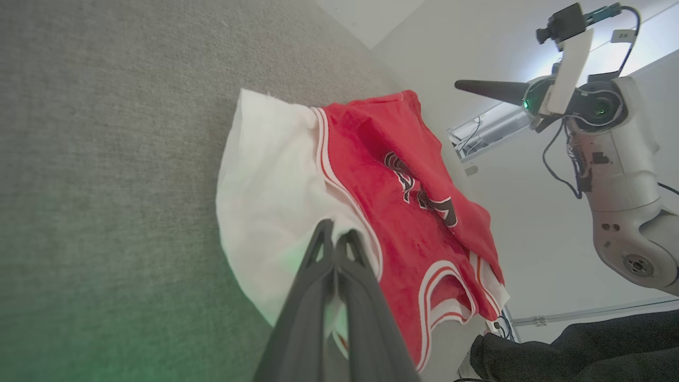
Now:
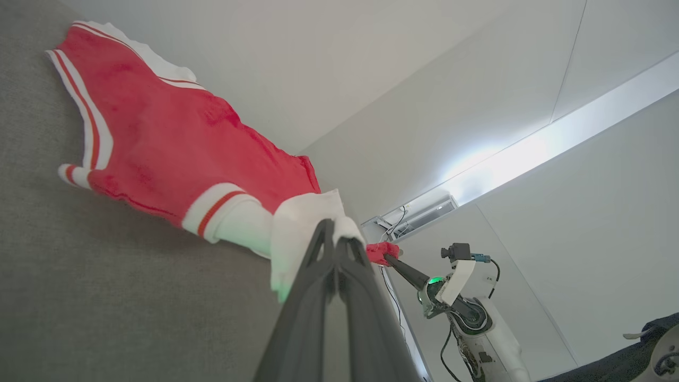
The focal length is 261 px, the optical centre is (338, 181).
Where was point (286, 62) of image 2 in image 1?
out of view
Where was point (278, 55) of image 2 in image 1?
out of view
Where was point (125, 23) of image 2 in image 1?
out of view
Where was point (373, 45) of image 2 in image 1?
out of view
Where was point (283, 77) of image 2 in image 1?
out of view
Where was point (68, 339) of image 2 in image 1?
[232, 305]
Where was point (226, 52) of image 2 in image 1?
out of view
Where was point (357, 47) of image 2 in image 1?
out of view
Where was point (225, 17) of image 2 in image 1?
out of view
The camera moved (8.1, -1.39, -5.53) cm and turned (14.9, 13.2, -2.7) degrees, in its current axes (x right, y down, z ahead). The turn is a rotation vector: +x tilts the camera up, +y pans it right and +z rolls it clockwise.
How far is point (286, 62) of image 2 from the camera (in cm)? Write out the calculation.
Match in image 1: out of view, so can't triangulate
Depth by eye ≈ 62.1 cm
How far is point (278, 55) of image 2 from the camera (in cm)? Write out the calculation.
Match in image 1: out of view, so can't triangulate
Depth by eye ≈ 60.1 cm
